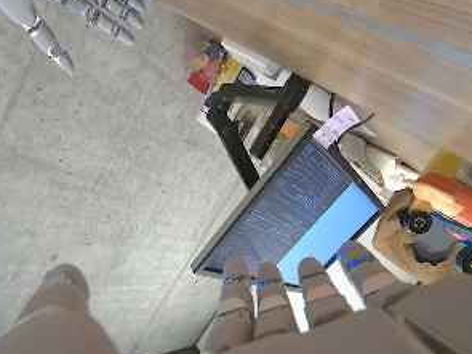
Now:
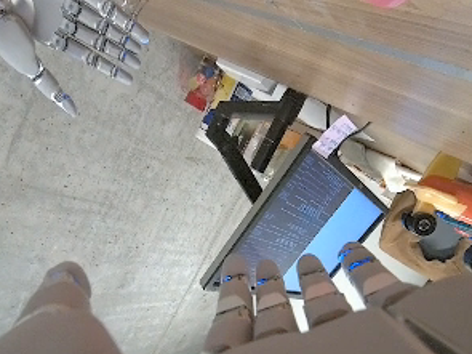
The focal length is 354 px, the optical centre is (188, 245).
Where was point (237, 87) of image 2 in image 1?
[241, 71]
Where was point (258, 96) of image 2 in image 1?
[262, 82]
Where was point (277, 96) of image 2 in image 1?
[281, 82]
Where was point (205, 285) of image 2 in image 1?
[196, 270]
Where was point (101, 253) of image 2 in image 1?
[93, 232]
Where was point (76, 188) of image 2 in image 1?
[71, 163]
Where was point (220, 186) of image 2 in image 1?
[217, 173]
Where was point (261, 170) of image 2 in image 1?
[260, 157]
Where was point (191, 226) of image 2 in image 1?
[186, 211]
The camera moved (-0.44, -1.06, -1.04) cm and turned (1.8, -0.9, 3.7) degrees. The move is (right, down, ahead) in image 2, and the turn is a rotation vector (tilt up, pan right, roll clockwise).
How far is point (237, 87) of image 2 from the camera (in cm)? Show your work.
In image 1: (241, 71)
Lens distortion: small, but non-square pixels can throw off triangulation
Depth by eye ≈ 106.4 cm
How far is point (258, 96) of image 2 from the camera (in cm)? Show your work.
In image 1: (262, 82)
Lens distortion: small, but non-square pixels can throw off triangulation
Depth by eye ≈ 100.9 cm
